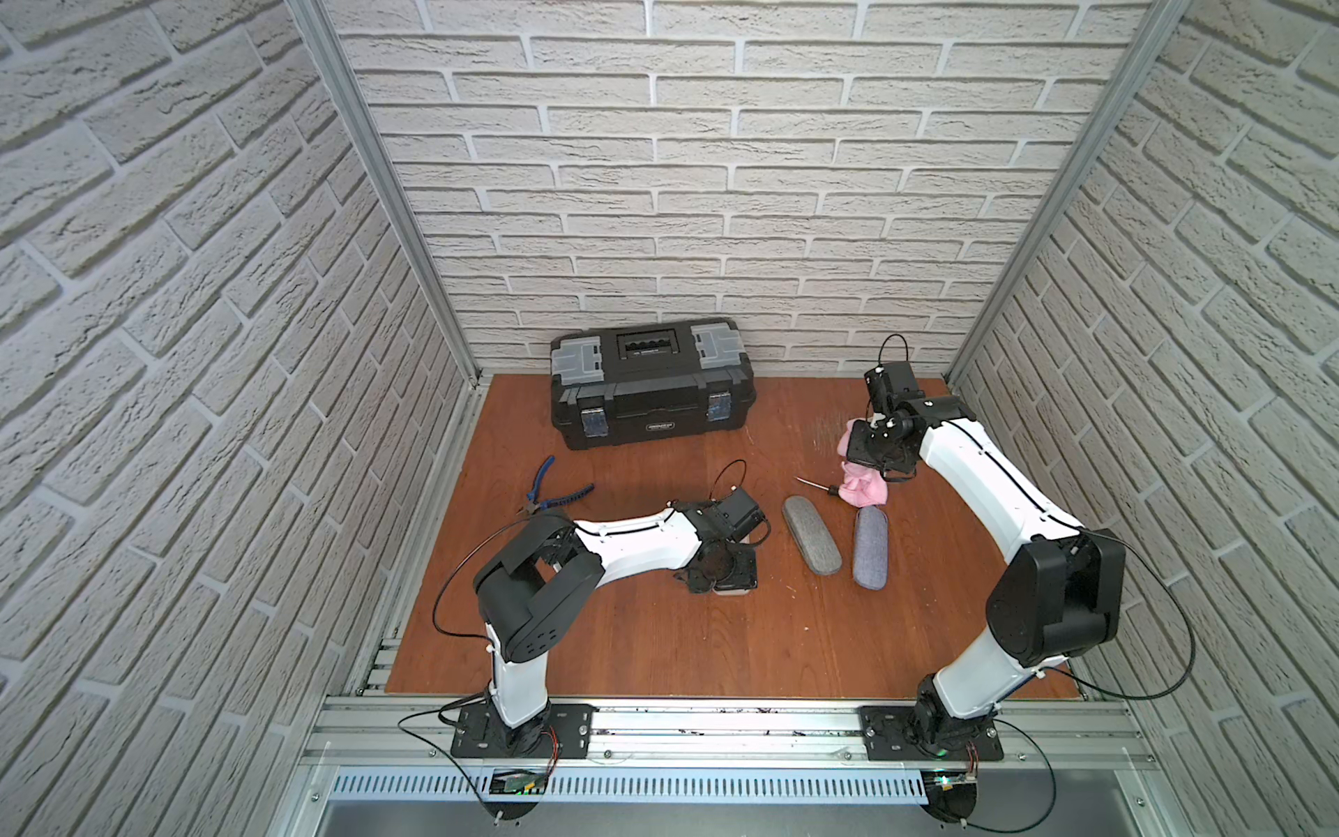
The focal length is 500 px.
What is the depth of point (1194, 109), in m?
0.674
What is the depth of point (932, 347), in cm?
121.0
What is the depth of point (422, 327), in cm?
105.1
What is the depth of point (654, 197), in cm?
93.4
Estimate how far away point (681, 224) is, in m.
0.974
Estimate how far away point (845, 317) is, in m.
1.149
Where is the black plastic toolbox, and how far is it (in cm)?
(647, 382), 97.4 cm
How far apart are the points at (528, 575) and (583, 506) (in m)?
0.494
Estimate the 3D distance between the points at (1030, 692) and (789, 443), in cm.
58.7
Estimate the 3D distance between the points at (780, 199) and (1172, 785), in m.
1.083
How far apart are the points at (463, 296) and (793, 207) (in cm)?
71.8
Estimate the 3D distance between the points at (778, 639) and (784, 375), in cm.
62.7
